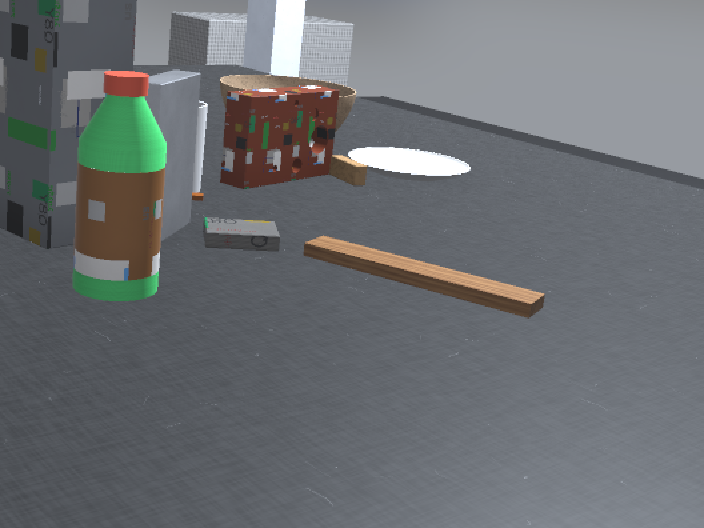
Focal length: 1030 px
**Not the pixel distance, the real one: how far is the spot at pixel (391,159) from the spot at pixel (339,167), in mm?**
137

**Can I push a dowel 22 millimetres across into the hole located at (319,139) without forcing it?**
Yes.

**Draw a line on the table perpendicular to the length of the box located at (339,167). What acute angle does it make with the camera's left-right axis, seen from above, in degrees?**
35

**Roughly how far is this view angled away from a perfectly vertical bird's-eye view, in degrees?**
72

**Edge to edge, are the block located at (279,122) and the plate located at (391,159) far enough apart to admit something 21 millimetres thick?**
Yes.

